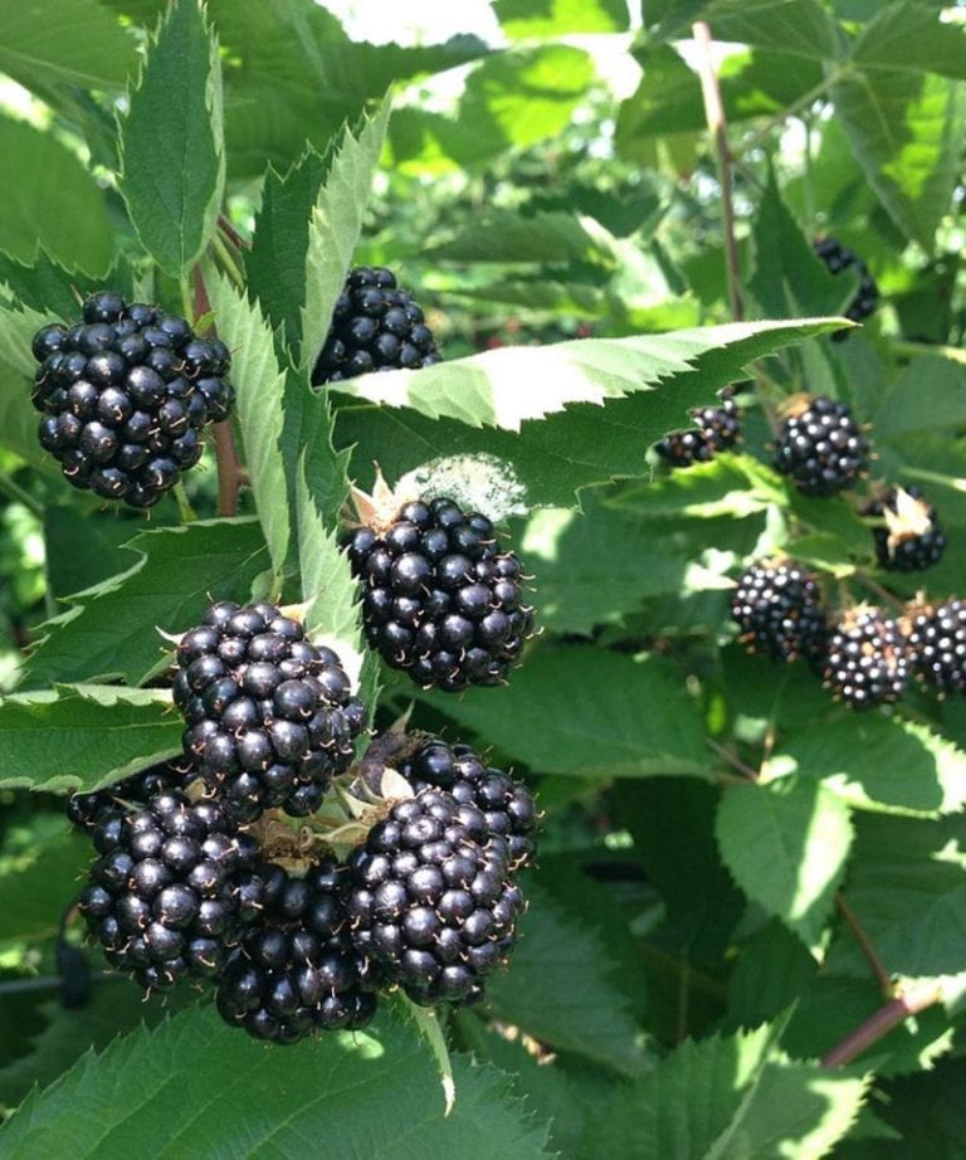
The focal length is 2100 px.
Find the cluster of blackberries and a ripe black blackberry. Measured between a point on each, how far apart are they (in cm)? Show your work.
Cluster of blackberries: at (282, 877), depth: about 25.6 cm
Ripe black blackberry: at (263, 710), depth: about 24.3 cm
Gap across the image: about 2.1 cm
Depth gap = 25.6 - 24.3 = 1.3 cm
Distance = sqrt(gap across the image^2 + depth gap^2) = sqrt(2.1^2 + 1.3^2) = 2.5 cm
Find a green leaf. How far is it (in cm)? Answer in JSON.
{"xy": [567, 432], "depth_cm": 28.3}
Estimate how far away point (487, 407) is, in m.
0.264
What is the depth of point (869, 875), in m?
0.403
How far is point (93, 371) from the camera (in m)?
0.264
